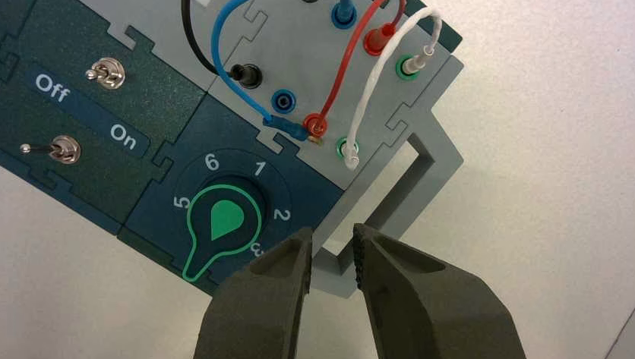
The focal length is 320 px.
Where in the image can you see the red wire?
(342, 69)

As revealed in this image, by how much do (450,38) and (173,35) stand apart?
0.153 meters

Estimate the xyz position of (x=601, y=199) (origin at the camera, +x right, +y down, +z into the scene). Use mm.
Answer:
(259, 18, 297)

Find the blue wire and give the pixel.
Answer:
(216, 43)

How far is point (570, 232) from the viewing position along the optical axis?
30.4cm

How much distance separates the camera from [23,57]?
17.6cm

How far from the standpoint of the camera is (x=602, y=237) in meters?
0.306

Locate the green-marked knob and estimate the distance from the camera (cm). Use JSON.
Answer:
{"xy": [224, 219], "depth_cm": 17.8}

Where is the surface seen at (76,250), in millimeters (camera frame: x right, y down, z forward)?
(-225, 66, 294)

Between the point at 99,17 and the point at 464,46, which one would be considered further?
the point at 464,46

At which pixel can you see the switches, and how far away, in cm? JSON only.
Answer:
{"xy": [109, 72], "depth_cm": 17.5}

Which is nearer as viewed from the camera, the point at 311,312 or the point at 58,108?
the point at 58,108

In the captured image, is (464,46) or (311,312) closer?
(464,46)

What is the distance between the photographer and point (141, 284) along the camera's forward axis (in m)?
0.305

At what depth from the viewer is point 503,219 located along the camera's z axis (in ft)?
0.981

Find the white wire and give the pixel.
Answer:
[367, 92]

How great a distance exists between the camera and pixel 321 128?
17.9cm

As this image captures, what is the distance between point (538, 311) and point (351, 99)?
0.301m

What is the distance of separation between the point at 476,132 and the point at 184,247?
0.818 feet

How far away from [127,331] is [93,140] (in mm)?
227

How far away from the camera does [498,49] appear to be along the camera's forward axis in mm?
266

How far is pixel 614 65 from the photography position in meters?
0.271
